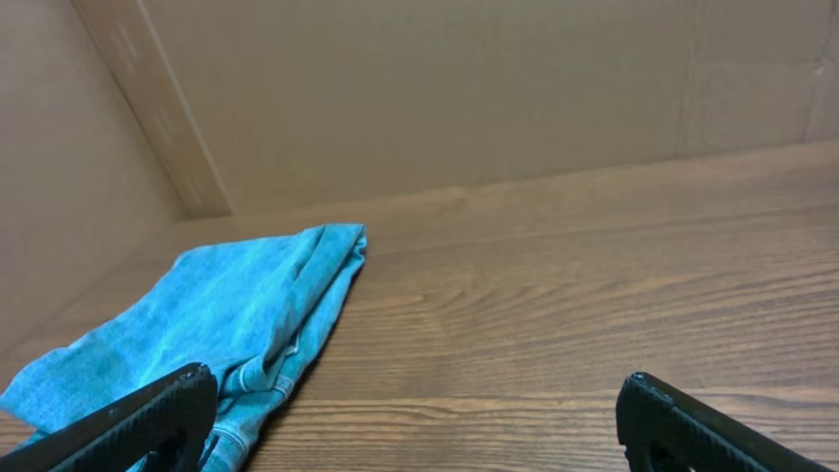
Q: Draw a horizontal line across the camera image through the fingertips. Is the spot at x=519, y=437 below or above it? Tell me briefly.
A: In the camera image, the spot at x=519, y=437 is below the fingertips.
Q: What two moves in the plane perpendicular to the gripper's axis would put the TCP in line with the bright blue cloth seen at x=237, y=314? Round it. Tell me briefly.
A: Move 16 cm left and 15 cm down.
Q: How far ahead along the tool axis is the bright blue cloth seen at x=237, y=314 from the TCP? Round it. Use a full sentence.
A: Measured along the approach axis, the fingertips are short of the bright blue cloth seen at x=237, y=314 by 24 cm.
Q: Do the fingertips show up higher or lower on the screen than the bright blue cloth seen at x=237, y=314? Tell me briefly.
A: In the 2D image, the fingertips appear lower than the bright blue cloth seen at x=237, y=314.
